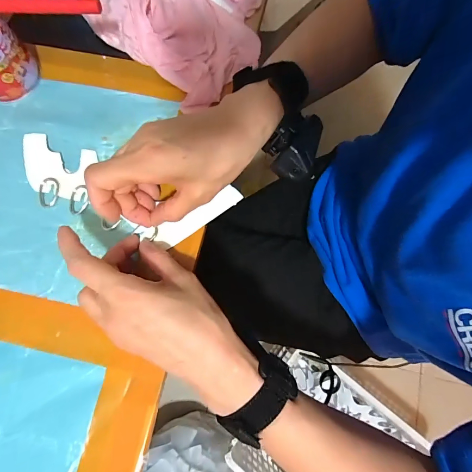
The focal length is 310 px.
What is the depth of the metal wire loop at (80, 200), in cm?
29.3
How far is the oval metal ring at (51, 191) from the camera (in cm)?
29.6
